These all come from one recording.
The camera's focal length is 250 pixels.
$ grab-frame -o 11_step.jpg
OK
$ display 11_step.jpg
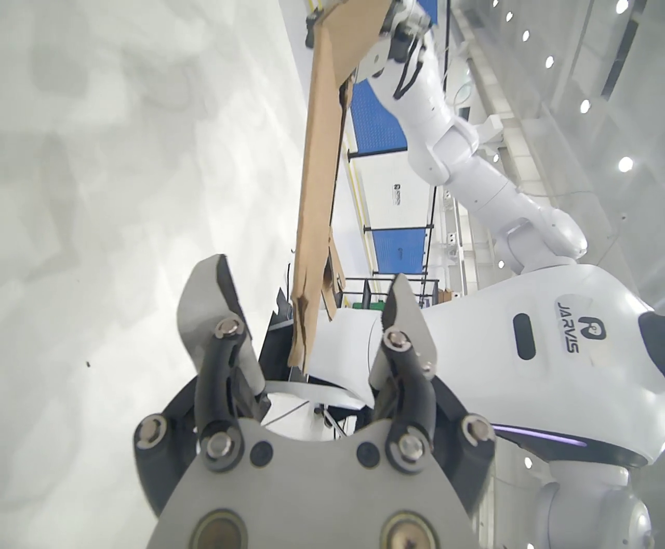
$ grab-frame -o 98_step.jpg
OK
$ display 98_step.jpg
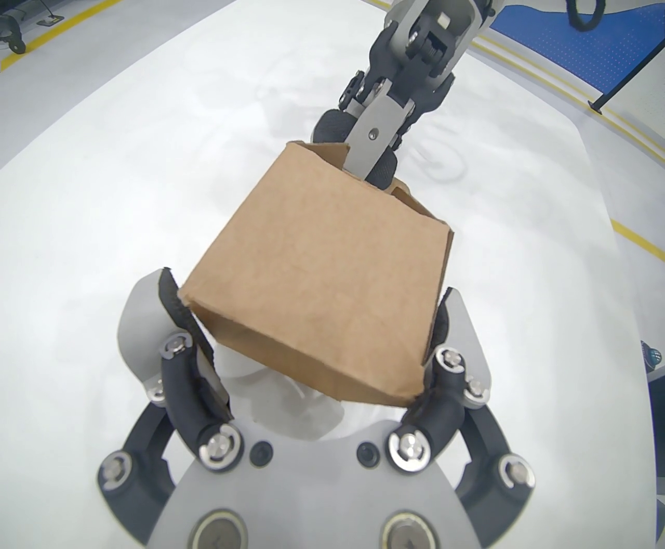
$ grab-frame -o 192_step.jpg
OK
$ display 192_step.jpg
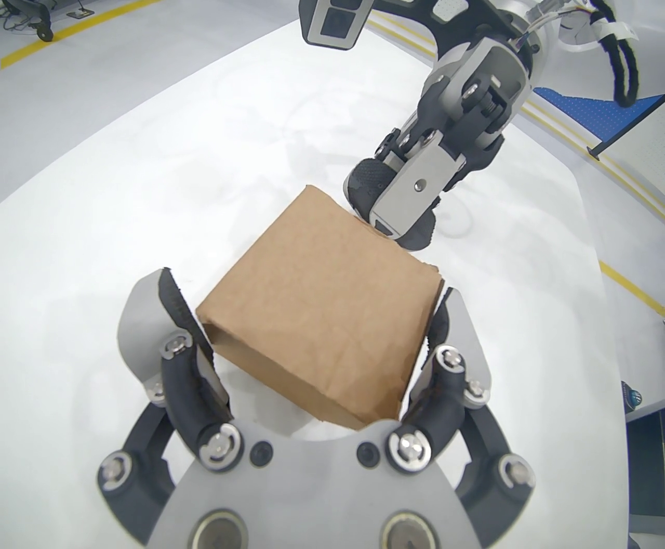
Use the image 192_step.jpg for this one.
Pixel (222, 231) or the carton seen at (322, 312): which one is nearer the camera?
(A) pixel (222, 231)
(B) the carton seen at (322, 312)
B
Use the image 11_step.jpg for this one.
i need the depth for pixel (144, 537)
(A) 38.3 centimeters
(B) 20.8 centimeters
B
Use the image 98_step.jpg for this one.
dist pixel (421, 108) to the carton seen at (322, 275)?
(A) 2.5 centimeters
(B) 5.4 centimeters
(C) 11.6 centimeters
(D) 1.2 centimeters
C
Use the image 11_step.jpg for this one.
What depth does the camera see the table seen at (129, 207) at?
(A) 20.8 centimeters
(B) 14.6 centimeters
A
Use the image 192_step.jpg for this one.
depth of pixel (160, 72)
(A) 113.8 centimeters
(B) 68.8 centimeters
A
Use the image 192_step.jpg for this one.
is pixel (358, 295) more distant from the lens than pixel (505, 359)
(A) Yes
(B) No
B
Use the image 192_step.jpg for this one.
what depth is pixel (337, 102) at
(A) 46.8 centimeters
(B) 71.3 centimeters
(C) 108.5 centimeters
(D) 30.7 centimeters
D
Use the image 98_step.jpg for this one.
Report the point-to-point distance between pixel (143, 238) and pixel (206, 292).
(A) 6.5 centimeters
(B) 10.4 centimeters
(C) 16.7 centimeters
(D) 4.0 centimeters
B
